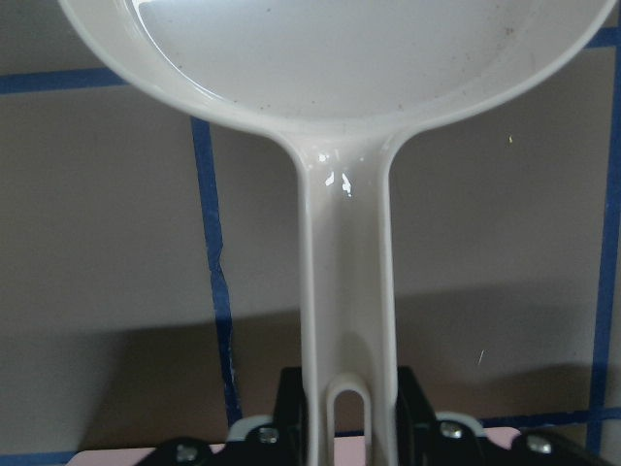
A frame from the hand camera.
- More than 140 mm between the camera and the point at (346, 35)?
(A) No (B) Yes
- (B)
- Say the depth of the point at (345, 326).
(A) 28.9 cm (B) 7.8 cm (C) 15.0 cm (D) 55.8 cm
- (C)
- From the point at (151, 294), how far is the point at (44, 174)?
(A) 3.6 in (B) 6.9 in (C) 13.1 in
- (A)
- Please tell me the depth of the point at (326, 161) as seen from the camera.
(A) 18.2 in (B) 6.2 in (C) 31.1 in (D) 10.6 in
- (B)
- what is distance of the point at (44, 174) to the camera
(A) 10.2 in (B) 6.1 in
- (A)
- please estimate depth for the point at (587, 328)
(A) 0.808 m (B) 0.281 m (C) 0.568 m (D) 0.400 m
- (B)
